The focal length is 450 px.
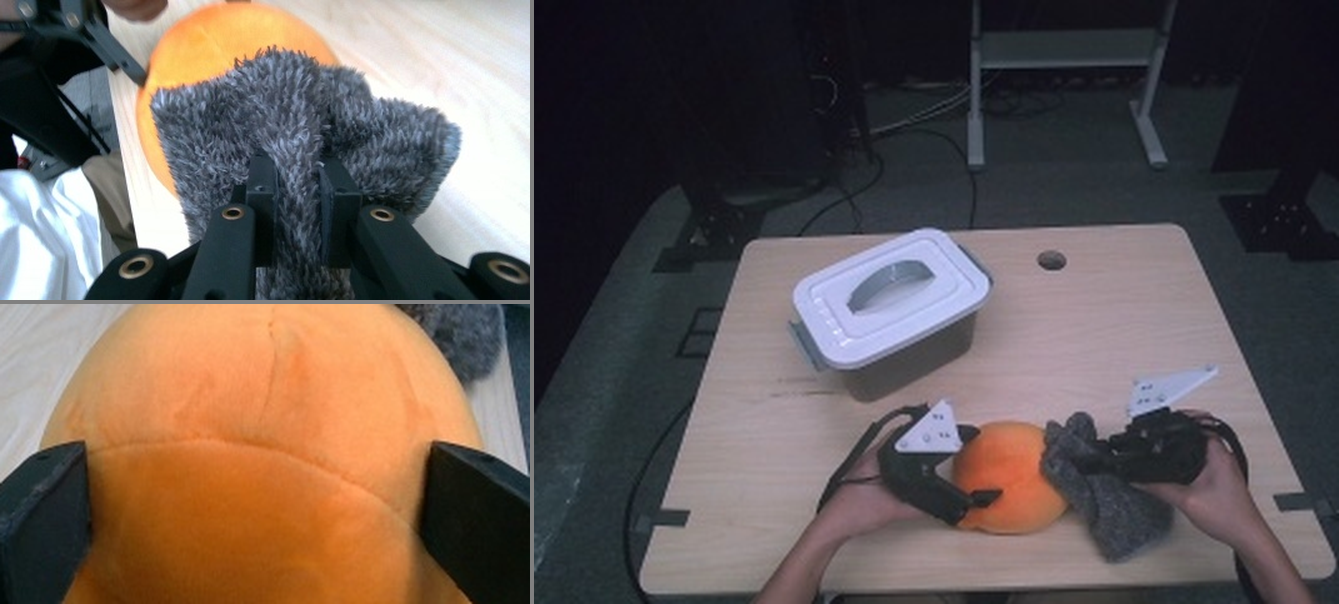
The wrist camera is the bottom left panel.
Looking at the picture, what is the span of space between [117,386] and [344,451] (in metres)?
0.046

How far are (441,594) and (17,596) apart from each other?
0.247 feet

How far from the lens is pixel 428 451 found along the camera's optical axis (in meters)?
0.097

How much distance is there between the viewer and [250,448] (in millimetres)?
83

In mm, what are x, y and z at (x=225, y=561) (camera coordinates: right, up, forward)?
(-8, -20, 84)

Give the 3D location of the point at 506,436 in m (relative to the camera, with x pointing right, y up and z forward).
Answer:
(0.113, 0.009, 0.225)

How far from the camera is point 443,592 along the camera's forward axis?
3.61 inches

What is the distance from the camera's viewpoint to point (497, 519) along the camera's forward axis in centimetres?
7.4

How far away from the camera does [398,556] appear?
8.7cm

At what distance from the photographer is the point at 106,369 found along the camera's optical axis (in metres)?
0.093

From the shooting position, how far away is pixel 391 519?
0.287ft

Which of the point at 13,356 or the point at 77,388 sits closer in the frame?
the point at 77,388

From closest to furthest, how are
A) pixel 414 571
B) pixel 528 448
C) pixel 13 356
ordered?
pixel 414 571
pixel 13 356
pixel 528 448

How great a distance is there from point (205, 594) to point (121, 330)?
2.33 inches

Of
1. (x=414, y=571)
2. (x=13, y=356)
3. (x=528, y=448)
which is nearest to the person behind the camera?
(x=414, y=571)

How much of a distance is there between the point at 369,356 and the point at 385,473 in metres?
0.025

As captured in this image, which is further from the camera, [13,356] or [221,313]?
[13,356]

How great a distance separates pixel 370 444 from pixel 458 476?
16mm

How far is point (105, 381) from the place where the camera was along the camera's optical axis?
9.2cm

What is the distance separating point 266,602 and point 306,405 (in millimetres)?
37

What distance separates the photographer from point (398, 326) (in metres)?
0.107

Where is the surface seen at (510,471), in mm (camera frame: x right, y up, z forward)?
(41, -3, 81)
